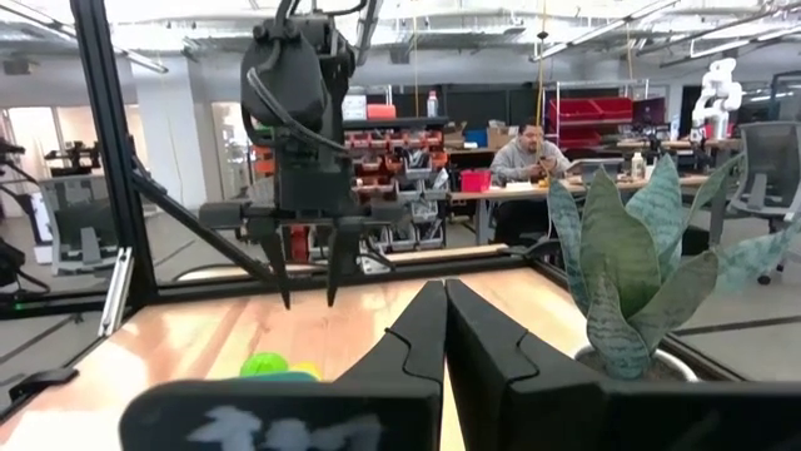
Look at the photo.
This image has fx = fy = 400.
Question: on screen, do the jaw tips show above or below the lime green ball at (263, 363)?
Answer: above

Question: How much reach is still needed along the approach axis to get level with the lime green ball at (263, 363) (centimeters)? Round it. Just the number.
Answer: 26

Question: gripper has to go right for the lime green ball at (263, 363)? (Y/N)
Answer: N

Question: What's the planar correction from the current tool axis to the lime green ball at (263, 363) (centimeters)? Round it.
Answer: left 16, down 23

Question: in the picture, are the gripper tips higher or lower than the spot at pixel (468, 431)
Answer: higher

